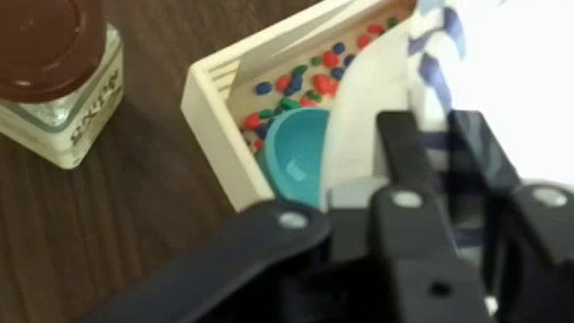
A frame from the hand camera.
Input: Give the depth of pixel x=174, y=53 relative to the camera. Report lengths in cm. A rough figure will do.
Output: 35
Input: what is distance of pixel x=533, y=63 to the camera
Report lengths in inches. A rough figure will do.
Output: 7
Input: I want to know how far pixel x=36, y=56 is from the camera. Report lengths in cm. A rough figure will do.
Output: 24
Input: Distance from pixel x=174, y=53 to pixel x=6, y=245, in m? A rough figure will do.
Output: 0.11
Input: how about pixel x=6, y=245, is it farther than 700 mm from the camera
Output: no
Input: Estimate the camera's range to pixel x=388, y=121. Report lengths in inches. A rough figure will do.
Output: 6
